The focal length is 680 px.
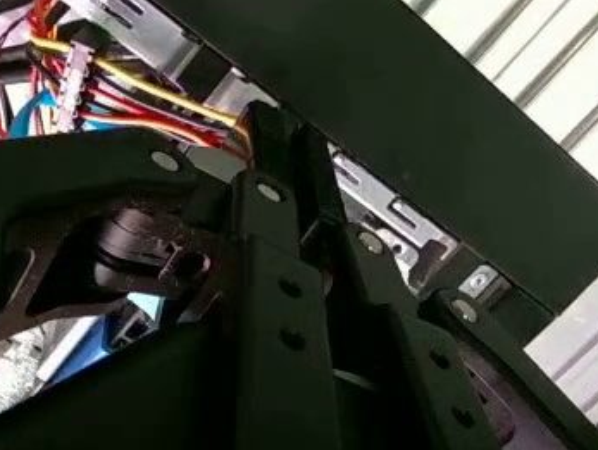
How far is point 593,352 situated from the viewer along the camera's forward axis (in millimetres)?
455

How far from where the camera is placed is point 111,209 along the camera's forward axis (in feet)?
0.328

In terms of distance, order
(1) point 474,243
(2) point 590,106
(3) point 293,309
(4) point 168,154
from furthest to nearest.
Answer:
(2) point 590,106, (1) point 474,243, (4) point 168,154, (3) point 293,309

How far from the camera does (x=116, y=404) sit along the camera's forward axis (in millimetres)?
72

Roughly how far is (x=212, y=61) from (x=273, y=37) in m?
0.016

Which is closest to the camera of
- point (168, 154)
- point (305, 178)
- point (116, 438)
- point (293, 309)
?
point (116, 438)

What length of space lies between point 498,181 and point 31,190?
13.1cm

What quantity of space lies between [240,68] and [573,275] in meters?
0.113

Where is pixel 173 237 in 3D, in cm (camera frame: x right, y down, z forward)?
(-2.0, 0.2, 10.6)

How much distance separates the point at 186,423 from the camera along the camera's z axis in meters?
0.075

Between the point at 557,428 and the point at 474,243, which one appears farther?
the point at 474,243

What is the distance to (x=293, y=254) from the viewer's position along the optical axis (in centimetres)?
11.0

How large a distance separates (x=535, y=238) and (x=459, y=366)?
10.5 cm

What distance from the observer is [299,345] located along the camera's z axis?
0.281ft

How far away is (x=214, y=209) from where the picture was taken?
4.61 inches

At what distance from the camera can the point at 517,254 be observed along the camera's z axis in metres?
0.195

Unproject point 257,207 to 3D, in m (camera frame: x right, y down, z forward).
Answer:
(-0.007, -0.003, 0.116)

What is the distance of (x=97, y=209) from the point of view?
0.097 m

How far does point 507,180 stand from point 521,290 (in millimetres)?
36

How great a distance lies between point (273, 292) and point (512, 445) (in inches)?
2.01

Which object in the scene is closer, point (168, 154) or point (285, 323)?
point (285, 323)

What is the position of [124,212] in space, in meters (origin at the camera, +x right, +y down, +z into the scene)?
(-0.027, -0.002, 0.103)
